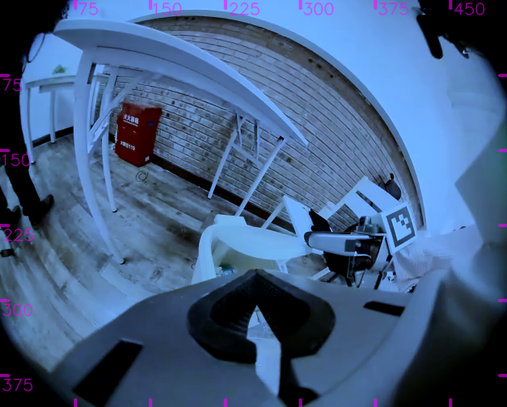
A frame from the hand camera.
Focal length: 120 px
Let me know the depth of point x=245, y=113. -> Close to 19.5 inches.
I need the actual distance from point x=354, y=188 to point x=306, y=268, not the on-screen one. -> Somewhere around 31.5 inches.
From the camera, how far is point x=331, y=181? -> 39.3 inches.
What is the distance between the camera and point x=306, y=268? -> I'd say 39.9 inches.
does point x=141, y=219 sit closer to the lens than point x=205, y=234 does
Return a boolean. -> false
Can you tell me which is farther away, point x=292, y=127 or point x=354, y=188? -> Point x=354, y=188 is more distant.
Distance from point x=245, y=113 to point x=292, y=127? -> Approximately 10.1 inches.
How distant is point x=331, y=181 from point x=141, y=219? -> I'd say 58.1 inches.
